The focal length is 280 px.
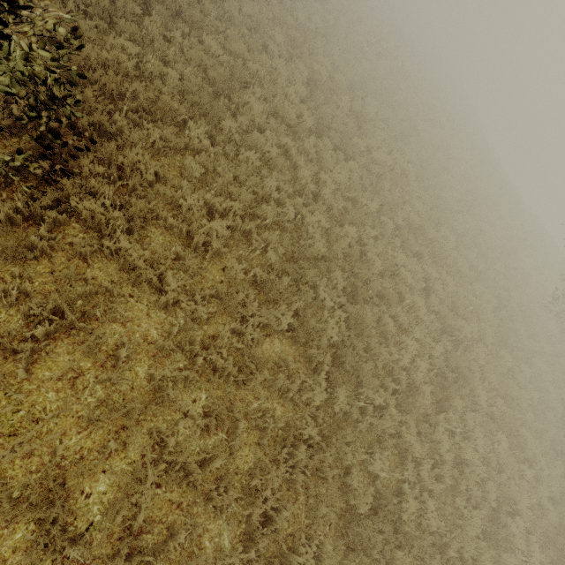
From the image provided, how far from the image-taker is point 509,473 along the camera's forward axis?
282 inches

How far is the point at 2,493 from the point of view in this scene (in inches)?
102

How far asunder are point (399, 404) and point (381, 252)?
4.26 metres

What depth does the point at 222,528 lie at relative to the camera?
142 inches

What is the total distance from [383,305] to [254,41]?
899cm

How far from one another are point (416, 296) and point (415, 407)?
328 cm

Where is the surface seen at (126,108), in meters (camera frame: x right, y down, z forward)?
(-2.84, -3.18, 5.16)

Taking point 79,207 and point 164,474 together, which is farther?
point 79,207

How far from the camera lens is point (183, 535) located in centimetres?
314

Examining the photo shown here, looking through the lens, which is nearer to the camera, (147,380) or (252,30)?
(147,380)

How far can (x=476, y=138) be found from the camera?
28.7 m

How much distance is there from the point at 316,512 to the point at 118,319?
13.1 ft

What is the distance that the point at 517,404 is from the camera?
9.33 m

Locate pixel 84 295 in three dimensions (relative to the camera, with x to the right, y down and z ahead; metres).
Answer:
(-2.67, 0.17, 3.80)

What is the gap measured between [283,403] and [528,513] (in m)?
7.22

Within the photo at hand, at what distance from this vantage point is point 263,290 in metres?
5.59

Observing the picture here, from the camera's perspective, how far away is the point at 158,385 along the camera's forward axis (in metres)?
3.86

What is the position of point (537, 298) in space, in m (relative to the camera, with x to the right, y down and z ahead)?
(12.98, 0.83, 14.40)

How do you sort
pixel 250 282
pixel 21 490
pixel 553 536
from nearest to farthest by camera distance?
pixel 21 490 → pixel 250 282 → pixel 553 536

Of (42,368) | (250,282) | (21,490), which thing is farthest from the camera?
(250,282)

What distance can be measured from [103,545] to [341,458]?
330 centimetres

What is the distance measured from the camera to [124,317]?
3938 mm

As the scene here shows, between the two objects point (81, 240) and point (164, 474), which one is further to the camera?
point (81, 240)
